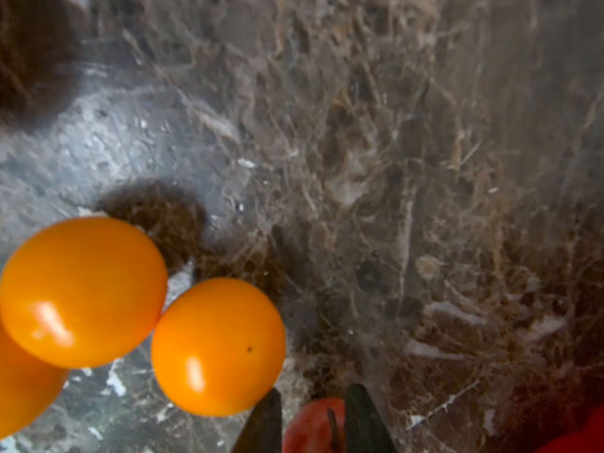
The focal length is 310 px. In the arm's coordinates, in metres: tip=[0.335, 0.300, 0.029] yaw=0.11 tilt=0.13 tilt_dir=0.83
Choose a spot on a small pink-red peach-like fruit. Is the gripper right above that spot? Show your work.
Small pink-red peach-like fruit: pixel (308, 450)
Going straight down, the gripper lands at: (309, 362)
Gap right in the picture ≈ -0.002 m
Gap up in the picture ≈ -0.008 m
Picture right, in the arm's axes = (cos(yaw), sin(yaw)) = (cos(0.11), sin(0.11)) = (0.994, 0.110)
Picture up, in the arm's axes = (-sin(yaw), cos(yaw)) = (-0.110, 0.994)
Move = gap right × picture right + gap up × picture up = -0.002 × (0.994, 0.110) + (-0.008) × (-0.110, 0.994) = (-0.001, -0.008) m
New position = tip + move = (0.335, 0.300) + (-0.001, -0.008) = (0.334, 0.292) m
Distance to move = √((-0.001)² + (-0.008)²) = 0.008 m
Lined up (within 0.02 m)? 0.008 < 0.02, so yes
